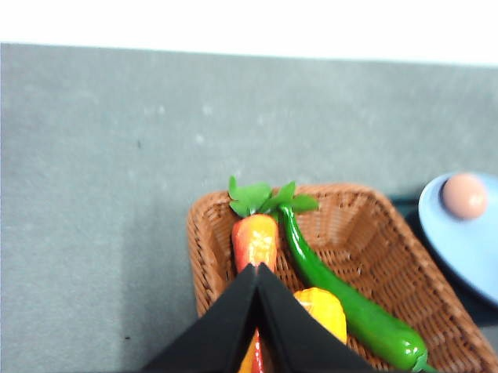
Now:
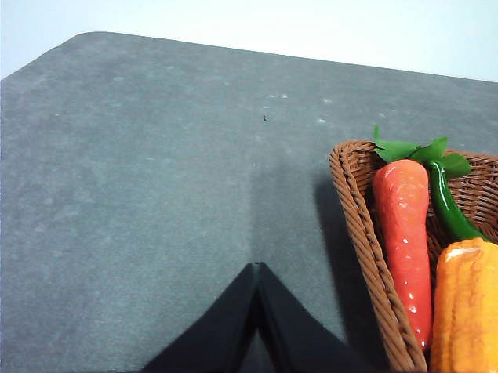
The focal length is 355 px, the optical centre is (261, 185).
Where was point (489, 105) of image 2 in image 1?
[362, 91]
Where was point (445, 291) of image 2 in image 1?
hidden
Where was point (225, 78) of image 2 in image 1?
[94, 94]
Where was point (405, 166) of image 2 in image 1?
[254, 223]
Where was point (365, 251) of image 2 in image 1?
hidden
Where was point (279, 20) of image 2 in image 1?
[149, 15]
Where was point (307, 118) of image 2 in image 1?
[185, 138]
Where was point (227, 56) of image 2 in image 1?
[96, 59]
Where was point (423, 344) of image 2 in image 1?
out of view
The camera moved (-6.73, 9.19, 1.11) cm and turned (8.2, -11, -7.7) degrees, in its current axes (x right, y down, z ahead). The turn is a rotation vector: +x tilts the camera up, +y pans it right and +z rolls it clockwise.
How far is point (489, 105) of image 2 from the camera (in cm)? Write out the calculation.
In image 1: (362, 91)
Lens distortion: small
With the camera's turn undone = (362, 91) rotated by (-8.2, 11, 7.7) degrees = (446, 158)
Shift in y = 158 - 105 = 53 px
Pixels from centre = 158 - 185 = -27 px
Depth = (focal length * move down - pixels from centre * move ahead) / shift = (355 * 9.19 - (-27) * 1.11) / 53 = (3262.45 - (-29.97)) / 53 = 3292.42 / 53 = 62.1 cm
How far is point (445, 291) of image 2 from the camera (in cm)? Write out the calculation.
In image 1: hidden, so can't triangulate
Depth ~ 21.7 cm
